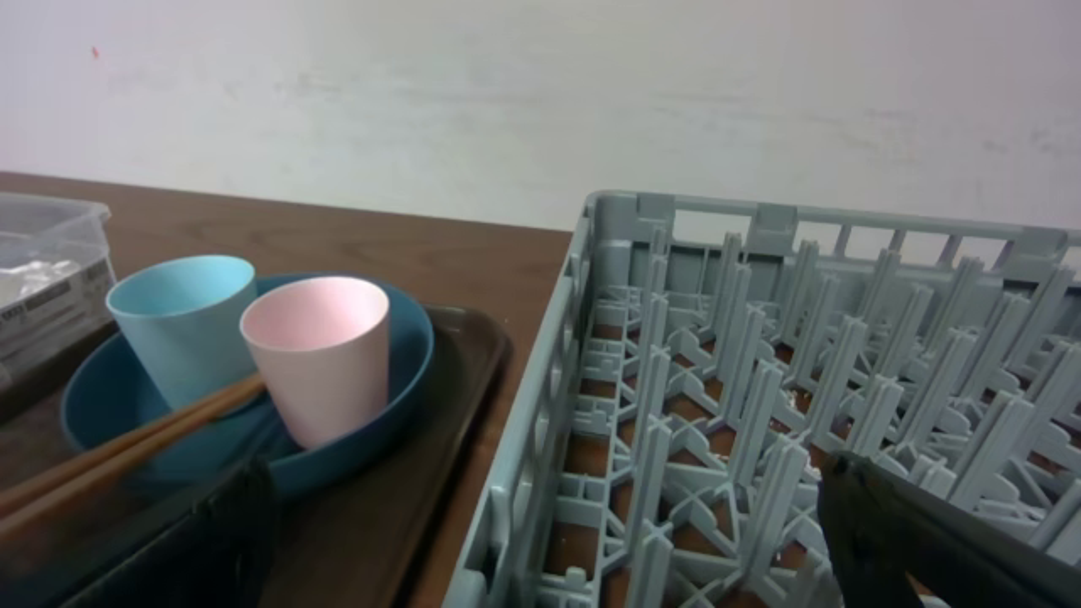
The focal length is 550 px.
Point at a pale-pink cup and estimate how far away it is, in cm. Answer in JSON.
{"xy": [316, 323], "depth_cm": 32.4}
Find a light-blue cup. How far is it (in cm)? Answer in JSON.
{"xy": [181, 352], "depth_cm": 29.7}
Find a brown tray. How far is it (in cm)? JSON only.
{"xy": [350, 542], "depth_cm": 27.6}
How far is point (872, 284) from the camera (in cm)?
42.6
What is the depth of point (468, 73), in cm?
57.2
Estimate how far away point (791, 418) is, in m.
0.34
